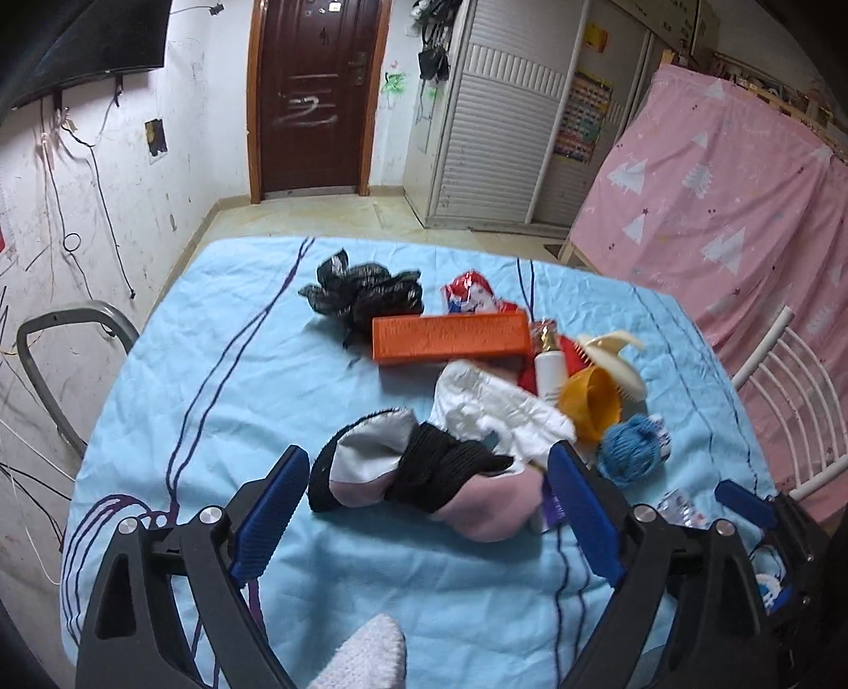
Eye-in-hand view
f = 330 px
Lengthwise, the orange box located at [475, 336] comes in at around 3.5 inches.
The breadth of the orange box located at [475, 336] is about 1.0 inches.
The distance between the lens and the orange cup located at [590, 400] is 6.3 inches.
